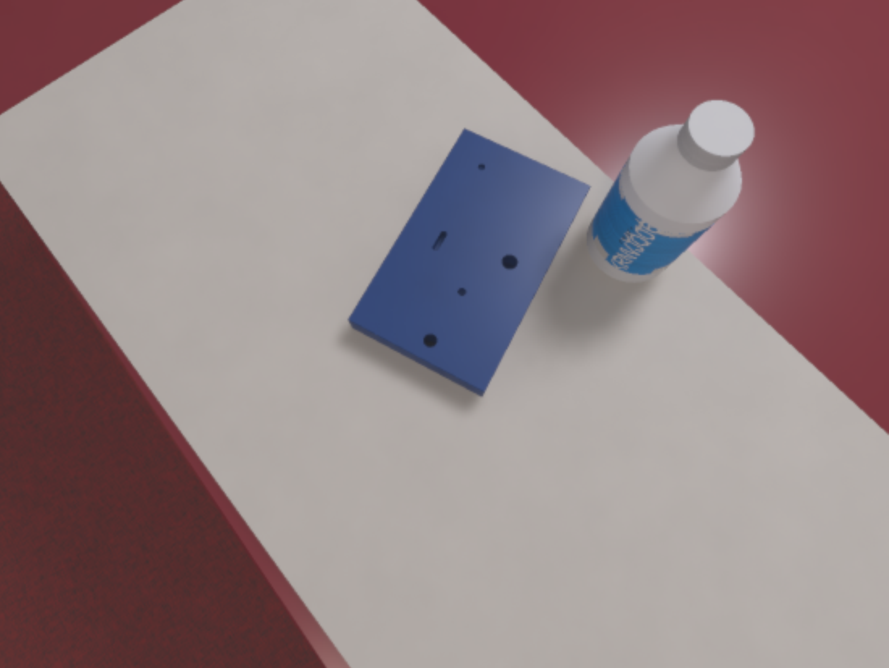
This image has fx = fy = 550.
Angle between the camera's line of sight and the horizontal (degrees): 75
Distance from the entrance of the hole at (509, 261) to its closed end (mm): 14
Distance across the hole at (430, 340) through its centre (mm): 9
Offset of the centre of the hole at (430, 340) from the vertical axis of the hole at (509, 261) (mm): 72
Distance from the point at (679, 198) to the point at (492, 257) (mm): 117
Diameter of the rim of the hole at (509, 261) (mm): 10
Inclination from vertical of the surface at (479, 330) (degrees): 90
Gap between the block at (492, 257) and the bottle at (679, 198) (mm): 11
